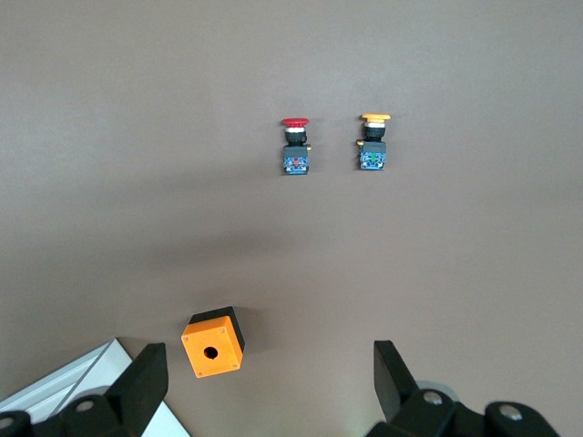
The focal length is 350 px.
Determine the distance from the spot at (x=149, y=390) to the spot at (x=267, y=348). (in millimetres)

Straight line: 497 millimetres.

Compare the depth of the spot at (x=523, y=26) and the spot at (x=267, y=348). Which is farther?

The spot at (x=267, y=348) lies farther out.

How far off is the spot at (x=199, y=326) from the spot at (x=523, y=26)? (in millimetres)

Just about 633 millimetres.

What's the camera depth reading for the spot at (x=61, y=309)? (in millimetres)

Estimated at 588 millimetres.

